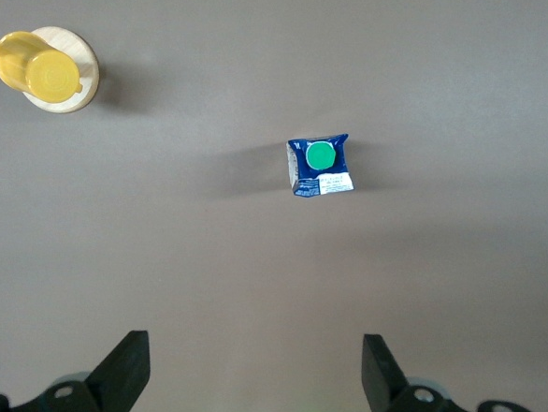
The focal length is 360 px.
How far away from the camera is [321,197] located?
2.055ft

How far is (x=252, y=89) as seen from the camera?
23.58 inches

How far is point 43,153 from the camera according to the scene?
24.45 inches

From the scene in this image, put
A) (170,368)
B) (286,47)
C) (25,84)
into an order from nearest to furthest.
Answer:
(25,84) → (286,47) → (170,368)

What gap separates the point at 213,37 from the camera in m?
0.587

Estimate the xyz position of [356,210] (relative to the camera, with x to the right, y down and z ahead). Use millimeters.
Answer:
(144, 8, 629)

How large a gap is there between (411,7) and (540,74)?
0.792ft

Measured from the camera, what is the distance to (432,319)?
2.165 ft

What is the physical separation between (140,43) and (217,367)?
1.920ft

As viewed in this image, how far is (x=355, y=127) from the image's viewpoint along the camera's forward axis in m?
0.607

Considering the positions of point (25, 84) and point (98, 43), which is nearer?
point (25, 84)

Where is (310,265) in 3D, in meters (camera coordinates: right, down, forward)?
(0.066, 0.107, 0.646)

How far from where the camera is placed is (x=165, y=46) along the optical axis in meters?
0.590

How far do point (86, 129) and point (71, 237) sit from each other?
7.54 inches

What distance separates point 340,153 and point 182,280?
0.388 metres

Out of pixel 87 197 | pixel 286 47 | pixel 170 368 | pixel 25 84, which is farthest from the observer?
pixel 170 368

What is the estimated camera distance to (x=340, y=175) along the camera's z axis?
0.418 m

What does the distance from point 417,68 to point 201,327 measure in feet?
1.921

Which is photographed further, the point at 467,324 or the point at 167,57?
the point at 467,324

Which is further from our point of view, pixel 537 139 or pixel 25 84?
pixel 537 139

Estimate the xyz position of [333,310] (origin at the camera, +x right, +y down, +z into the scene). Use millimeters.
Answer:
(109, 192, 660)

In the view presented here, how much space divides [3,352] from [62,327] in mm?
127

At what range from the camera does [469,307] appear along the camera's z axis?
655 mm
